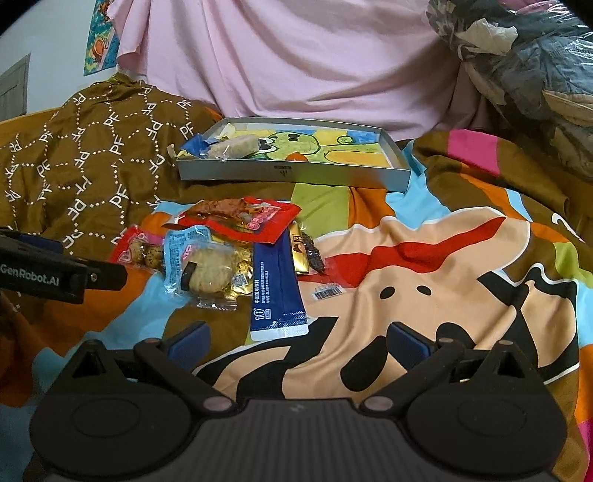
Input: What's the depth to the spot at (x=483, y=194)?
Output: 0.297 m
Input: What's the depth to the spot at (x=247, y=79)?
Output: 0.510 m
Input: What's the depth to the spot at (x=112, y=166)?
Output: 0.321 m
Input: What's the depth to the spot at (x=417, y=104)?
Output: 0.509 m
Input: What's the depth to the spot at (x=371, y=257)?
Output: 0.295 m
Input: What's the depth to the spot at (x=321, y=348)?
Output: 0.193 m
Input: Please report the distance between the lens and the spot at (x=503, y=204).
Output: 0.283 m
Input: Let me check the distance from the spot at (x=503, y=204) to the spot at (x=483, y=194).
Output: 0.030 m
